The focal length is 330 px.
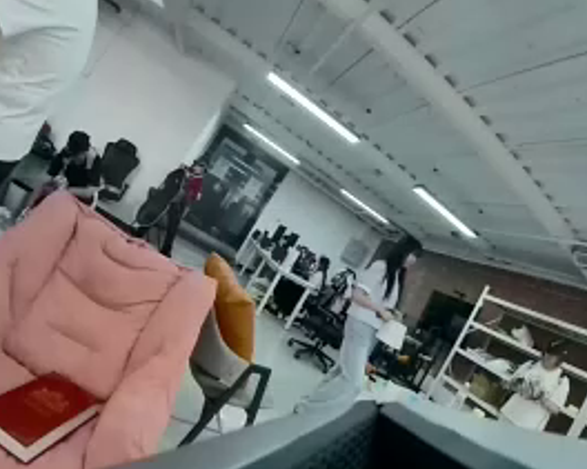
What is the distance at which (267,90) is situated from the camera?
498.4 centimetres

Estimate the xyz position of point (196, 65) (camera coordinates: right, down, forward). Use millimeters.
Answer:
(-1593, -2623, 5076)

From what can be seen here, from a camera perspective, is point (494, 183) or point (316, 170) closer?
point (494, 183)

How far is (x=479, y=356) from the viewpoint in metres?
3.742

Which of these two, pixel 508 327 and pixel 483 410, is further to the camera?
pixel 508 327

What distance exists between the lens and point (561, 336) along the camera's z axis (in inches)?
120.68

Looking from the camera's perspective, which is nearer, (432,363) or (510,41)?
(510,41)

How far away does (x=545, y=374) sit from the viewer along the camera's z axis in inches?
102.76

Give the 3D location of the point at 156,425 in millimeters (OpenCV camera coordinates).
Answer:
(-356, 463, 769)

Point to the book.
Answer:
(34,416)

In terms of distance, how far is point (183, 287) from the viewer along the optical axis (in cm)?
113.9

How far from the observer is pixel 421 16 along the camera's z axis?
80.16 inches

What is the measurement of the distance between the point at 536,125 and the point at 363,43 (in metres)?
1.676

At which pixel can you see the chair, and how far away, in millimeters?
[92, 305], 1033 millimeters

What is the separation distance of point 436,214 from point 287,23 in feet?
11.294

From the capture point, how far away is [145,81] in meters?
4.886

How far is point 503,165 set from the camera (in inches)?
107.68

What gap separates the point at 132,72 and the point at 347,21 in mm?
3872

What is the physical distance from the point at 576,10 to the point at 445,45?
3.395ft
